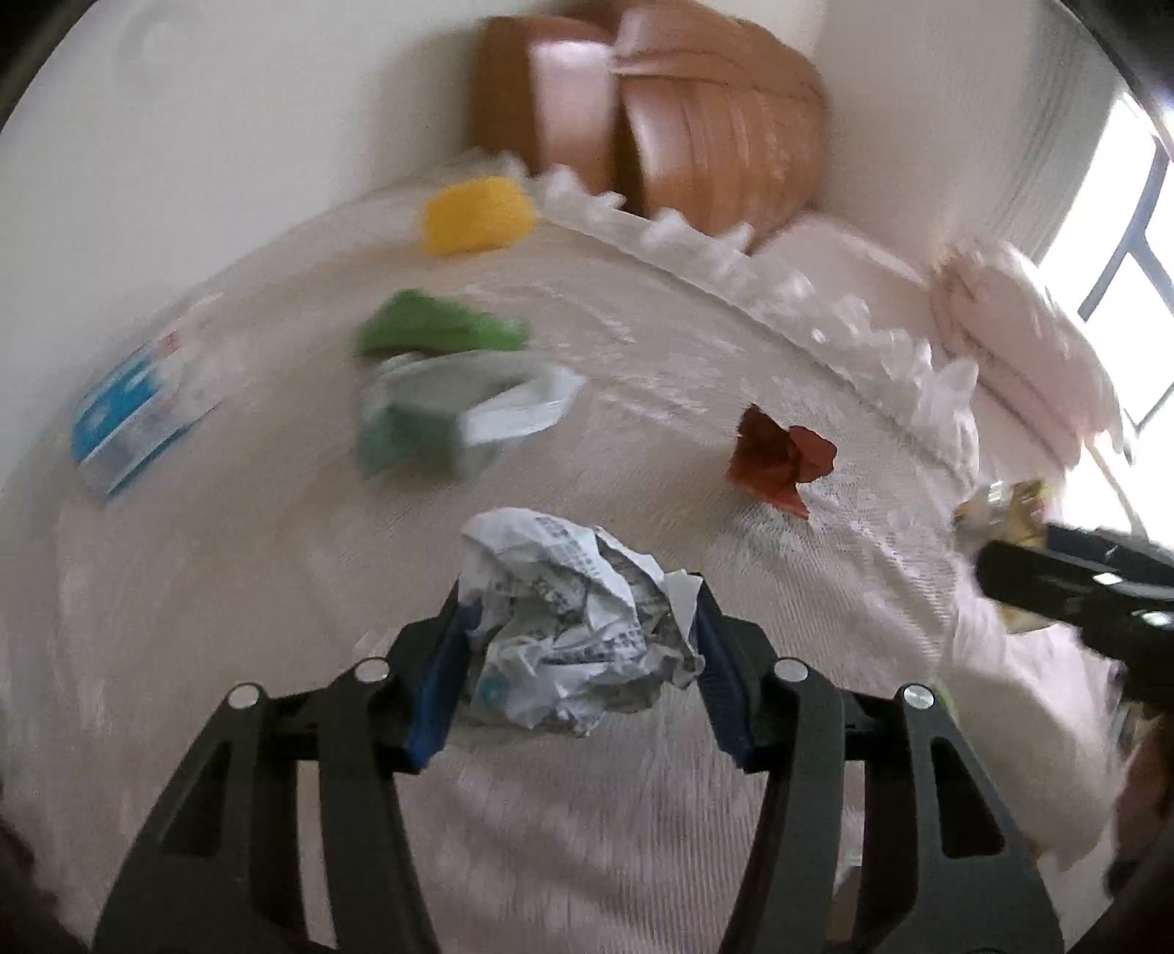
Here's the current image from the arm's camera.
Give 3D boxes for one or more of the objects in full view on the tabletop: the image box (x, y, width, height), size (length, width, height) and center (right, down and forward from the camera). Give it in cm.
1. crumpled red paper: [726, 404, 111, 115]; [4.5, 2.9, 3.7]; [8.0, -0.2, 18.5] cm

